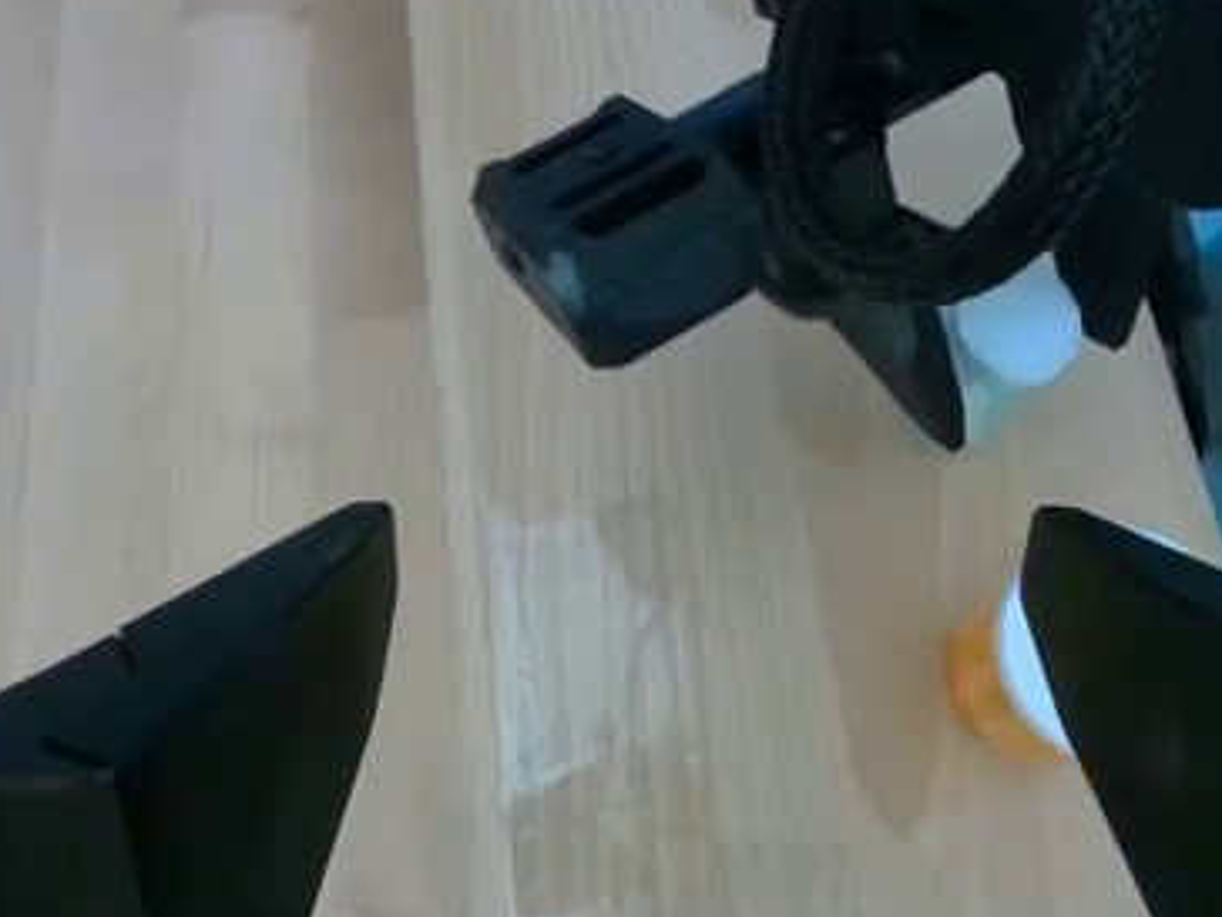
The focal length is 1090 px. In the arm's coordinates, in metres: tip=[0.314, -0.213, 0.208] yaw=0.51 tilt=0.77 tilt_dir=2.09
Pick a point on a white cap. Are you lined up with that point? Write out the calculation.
White cap: at (1018, 324)
Where the gripper would land if lowered vertically: (664, 749)
Offset right in the image ≈ 0.076 m
Offset up in the image ≈ 0.079 m
Image right, in the arm's axes = (cos(yaw), sin(yaw)) = (cos(0.51), sin(0.51)) = (0.873, 0.488)
Image up, in the arm's axes = (-sin(yaw), cos(yaw)) = (-0.488, 0.873)
Move = offset right × image right + offset up × image up = 0.076 × (0.873, 0.488) + 0.079 × (-0.488, 0.873) = (0.028, 0.106) m
New position = tip + move = (0.314, -0.213) + (0.028, 0.106) = (0.342, -0.107) m
Length of the move = √(0.028² + 0.106²) = 0.110 m
Lined up (within 0.02 m)? 0.110 ≥ 0.02, so no
